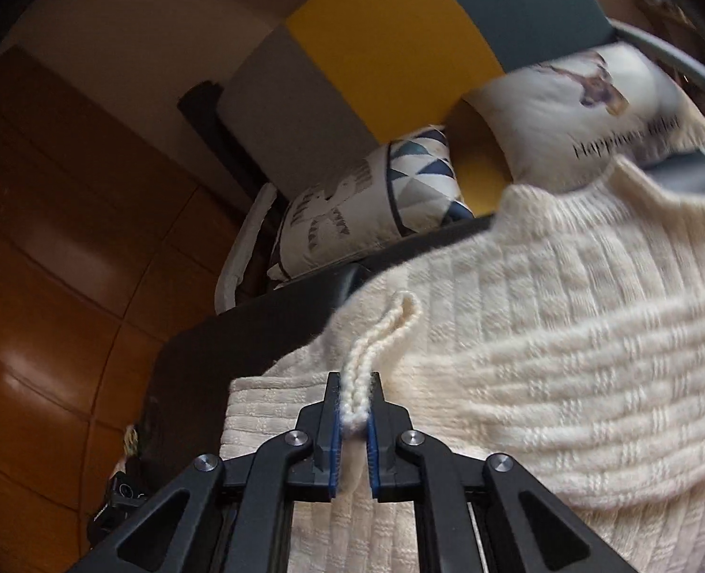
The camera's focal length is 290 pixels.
Let me know the depth of the point at 194,91. Answer: 74.5 cm
Is the cream knit sweater at 548,351 nearer to the point the photo was taken from than the cushions at 359,199? Answer: Yes
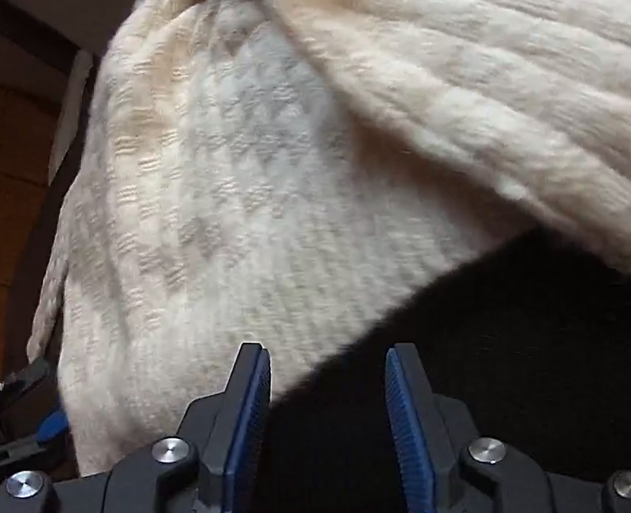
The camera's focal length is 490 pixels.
Let me know the depth of the point at 526,427. Answer: 11.3 cm
Is the point at 83,392 nearer to the point the photo was taken from than the point at 330,508? Answer: No
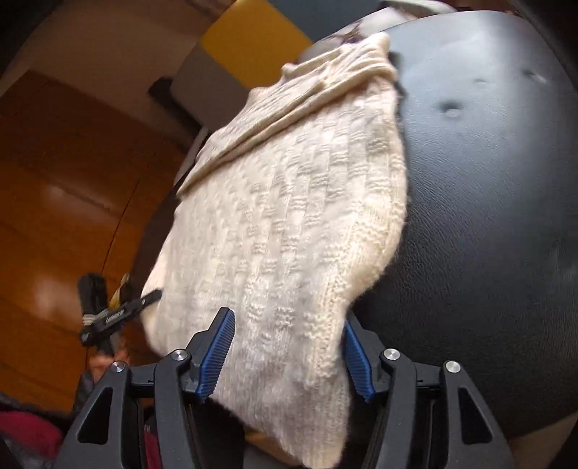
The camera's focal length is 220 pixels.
Let me know the depth of the point at 327,311. Answer: 10.7 cm
Is the point at 339,391 nearer to the point the photo was taken from than the point at 266,245? Answer: Yes
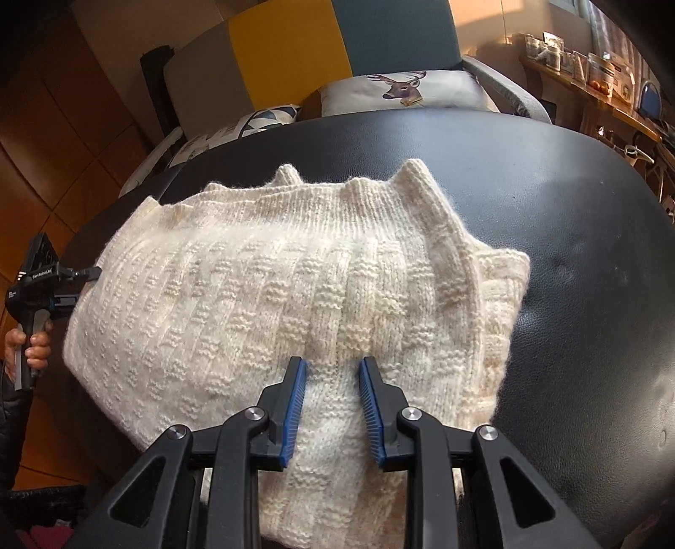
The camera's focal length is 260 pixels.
Let me know the depth of the point at 311,276. Answer: 14.7 cm
Is the point at 282,425 nearer to the point the photo was taken from than the point at 282,314? Answer: Yes
